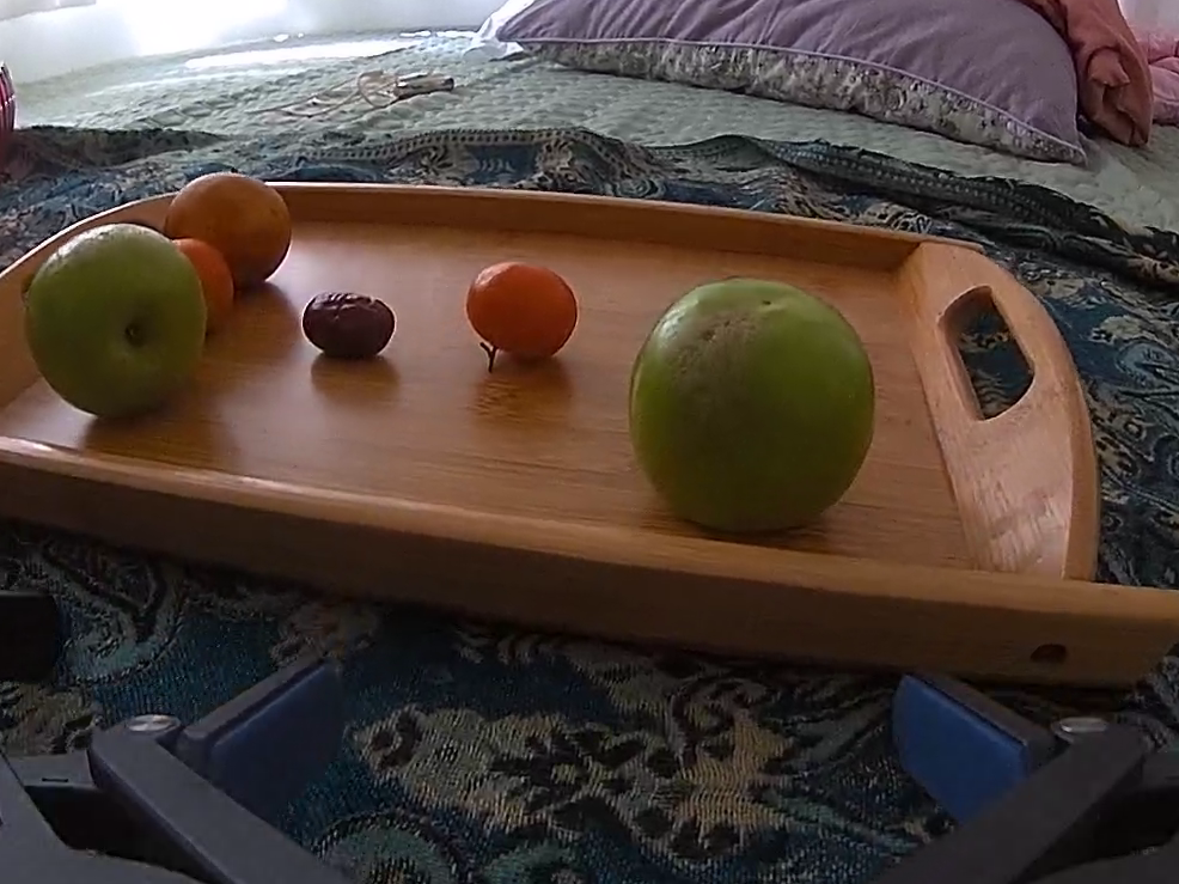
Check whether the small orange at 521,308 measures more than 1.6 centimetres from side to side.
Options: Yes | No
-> Yes
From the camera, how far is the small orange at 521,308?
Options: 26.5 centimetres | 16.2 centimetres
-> 26.5 centimetres
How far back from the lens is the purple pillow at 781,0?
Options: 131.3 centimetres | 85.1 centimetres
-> 85.1 centimetres
